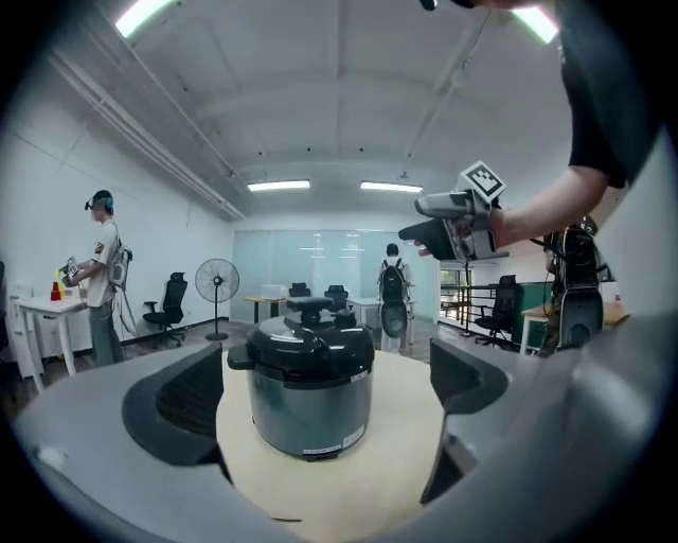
farther one between the point at (267, 185) and the point at (398, 214) ... The point at (398, 214)
depth of the point at (444, 144) ... 2.50 m
the point at (368, 237) camera distance ... 4.09 m
sensor-to-point at (354, 273) distance ... 4.01 m
camera depth of the point at (220, 168) ... 2.71 m
range to the point at (271, 268) ... 3.96 m
